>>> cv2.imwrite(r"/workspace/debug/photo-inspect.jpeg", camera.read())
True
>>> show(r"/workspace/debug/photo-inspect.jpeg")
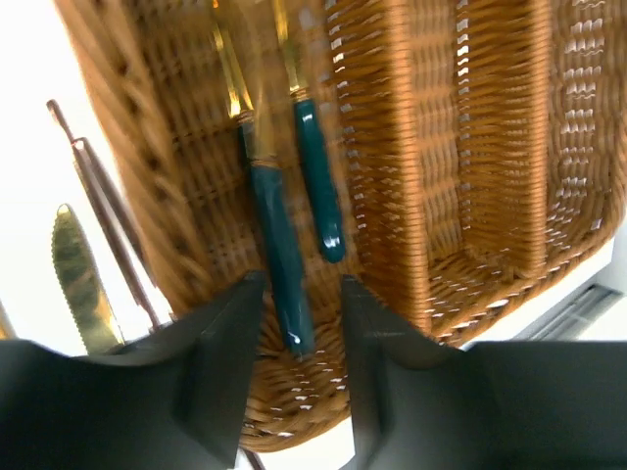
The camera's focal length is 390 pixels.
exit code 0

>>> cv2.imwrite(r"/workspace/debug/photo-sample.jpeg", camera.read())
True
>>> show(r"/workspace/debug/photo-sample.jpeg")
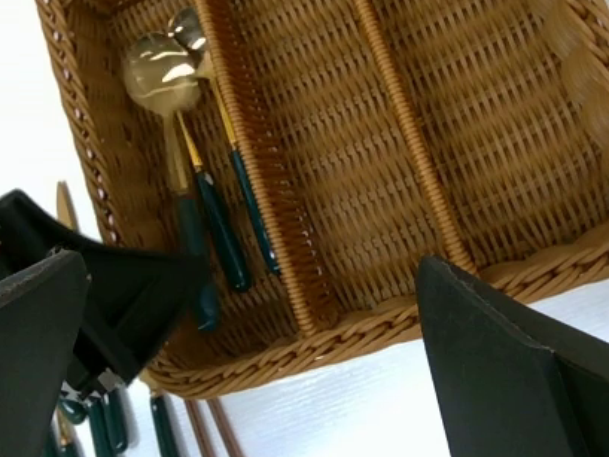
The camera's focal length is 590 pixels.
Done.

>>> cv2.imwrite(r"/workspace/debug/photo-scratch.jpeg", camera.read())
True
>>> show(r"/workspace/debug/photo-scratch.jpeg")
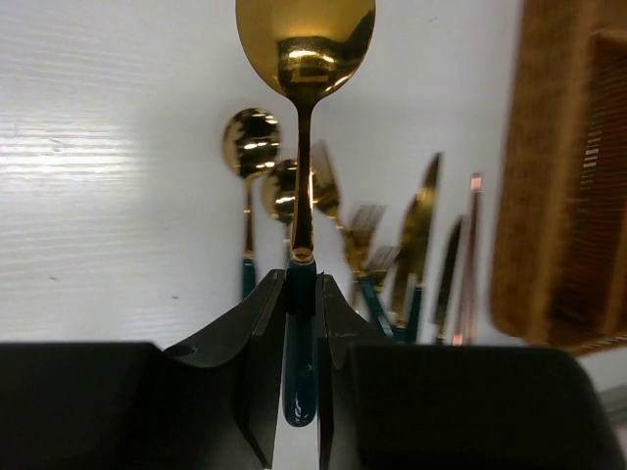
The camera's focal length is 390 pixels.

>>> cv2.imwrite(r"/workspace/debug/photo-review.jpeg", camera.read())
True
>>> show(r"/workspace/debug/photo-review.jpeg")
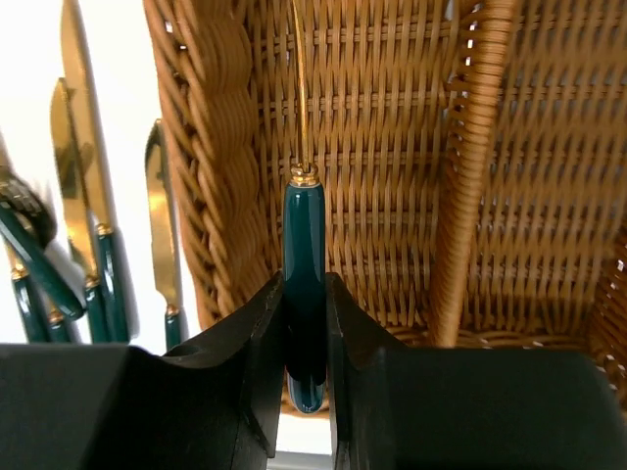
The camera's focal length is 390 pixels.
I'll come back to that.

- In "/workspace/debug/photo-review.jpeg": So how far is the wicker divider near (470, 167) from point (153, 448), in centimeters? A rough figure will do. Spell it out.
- thirteen centimetres
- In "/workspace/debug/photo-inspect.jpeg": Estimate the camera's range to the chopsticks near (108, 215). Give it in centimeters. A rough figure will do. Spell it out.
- sixteen centimetres
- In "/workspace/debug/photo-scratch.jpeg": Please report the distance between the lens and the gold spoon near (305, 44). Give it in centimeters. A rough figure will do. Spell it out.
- eleven centimetres
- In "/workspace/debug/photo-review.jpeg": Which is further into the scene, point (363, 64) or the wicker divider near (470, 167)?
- point (363, 64)
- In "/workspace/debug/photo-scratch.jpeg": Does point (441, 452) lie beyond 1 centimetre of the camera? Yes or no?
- yes
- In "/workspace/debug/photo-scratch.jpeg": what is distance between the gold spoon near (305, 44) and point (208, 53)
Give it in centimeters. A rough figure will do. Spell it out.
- sixteen centimetres
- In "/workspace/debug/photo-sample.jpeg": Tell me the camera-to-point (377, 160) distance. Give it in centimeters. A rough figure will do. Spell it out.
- thirty-six centimetres
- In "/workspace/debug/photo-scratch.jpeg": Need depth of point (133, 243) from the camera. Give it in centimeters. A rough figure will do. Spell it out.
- twenty-five centimetres
